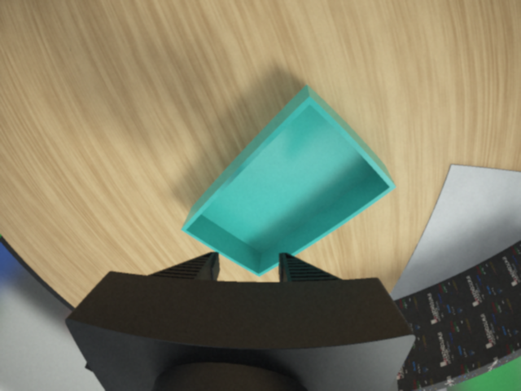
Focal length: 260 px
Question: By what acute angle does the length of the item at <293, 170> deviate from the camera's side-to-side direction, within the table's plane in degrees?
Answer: 50°

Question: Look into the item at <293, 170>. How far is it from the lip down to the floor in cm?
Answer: 2.6 centimeters

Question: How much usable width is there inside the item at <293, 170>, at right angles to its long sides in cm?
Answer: 7.9 centimeters

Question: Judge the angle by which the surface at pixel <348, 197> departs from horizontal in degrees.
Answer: 89°

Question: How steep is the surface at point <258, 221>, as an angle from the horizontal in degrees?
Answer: 0°

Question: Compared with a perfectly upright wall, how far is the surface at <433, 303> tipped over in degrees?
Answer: 0°

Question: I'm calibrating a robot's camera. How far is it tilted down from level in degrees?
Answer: 52°

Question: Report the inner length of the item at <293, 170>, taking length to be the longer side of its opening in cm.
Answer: 13.9 centimeters

